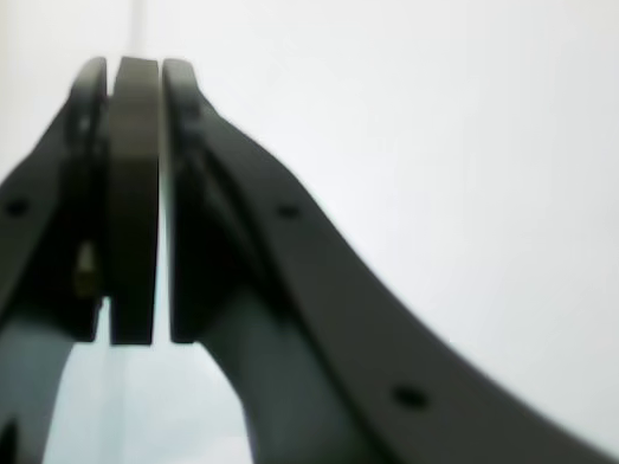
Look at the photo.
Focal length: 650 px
Query: Assess if the spot at [123, 29] is at a larger distance from the camera than the spot at [503, 243]. (yes/no)
Result: no
Query: What's the distance between the spot at [599, 393] and the spot at [508, 140]? Reply in plain English.
Result: It comes to 0.104 metres.
Query: The spot at [508, 140] — depth? Reply in plain English.
Result: Depth: 0.237 metres.
Query: Quick sanity check: the spot at [420, 308] more than 0.54 metres out from the camera? (yes/no)
Result: no
Query: Depth to the spot at [599, 393], please. Reply in plain English.
Result: Estimated at 0.276 metres.
Query: Can you tell how far the spot at [398, 50] is from the camera? Reply in plain English.
Result: Approximately 0.216 metres.
Query: How far into the scene is the spot at [586, 126], counting from the camera? Reply in plain English.
Result: The depth is 0.246 metres.
